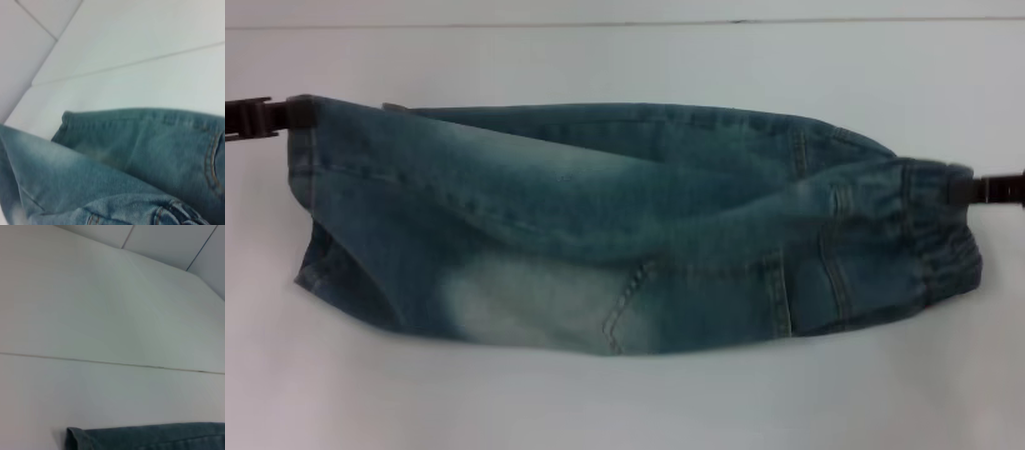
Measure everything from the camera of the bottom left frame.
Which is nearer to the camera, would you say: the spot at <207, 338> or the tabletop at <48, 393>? The tabletop at <48, 393>
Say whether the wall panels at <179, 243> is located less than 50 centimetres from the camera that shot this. No
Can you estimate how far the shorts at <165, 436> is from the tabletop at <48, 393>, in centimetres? ~15.9 centimetres
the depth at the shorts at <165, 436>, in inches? ~14.6 inches
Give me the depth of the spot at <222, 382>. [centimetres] ~58.0 centimetres
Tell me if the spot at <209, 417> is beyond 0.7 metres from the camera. No
